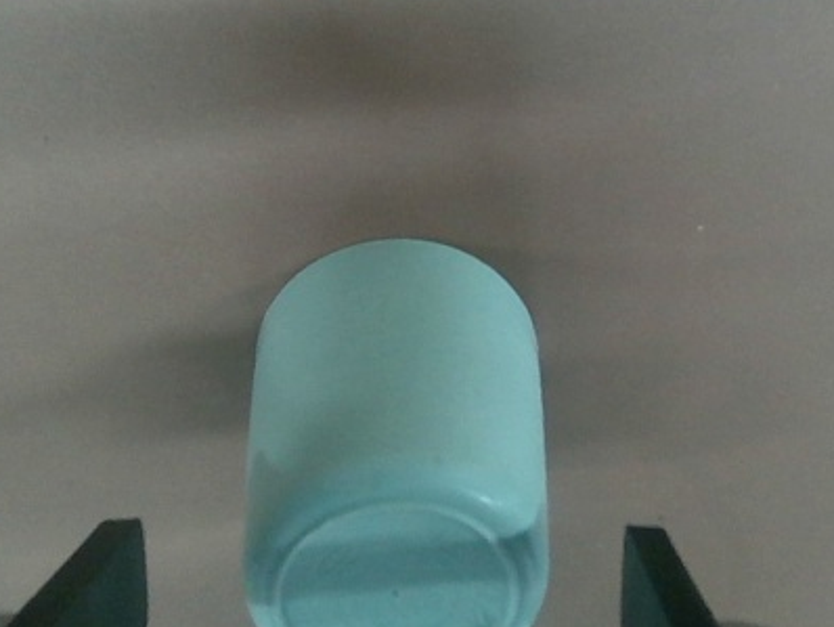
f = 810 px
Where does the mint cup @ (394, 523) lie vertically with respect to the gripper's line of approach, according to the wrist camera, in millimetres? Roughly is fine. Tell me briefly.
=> 17 mm up in the tool frame.
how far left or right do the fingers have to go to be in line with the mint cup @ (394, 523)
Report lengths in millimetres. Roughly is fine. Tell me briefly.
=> Approximately 2 mm to the right.
